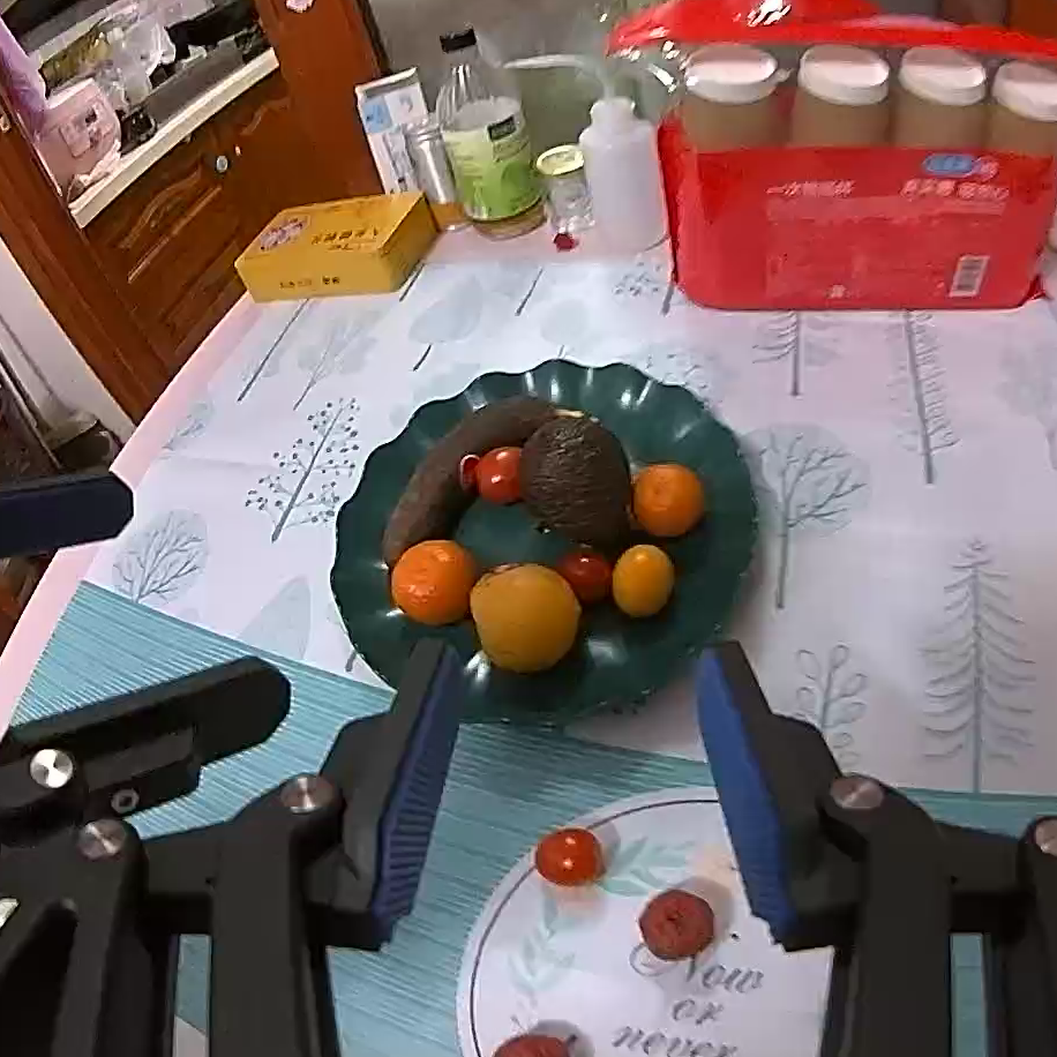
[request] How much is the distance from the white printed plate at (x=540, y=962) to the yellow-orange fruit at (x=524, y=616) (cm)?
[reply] Approx. 16.4 cm
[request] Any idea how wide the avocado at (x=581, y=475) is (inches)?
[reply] Approx. 2.3 in
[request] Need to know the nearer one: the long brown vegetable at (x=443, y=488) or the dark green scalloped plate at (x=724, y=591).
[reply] The dark green scalloped plate
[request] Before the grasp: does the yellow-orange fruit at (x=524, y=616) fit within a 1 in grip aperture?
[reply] No
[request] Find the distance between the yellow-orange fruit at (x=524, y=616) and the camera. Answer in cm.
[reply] Approx. 32.3 cm
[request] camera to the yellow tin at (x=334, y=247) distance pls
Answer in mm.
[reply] Approx. 583 mm
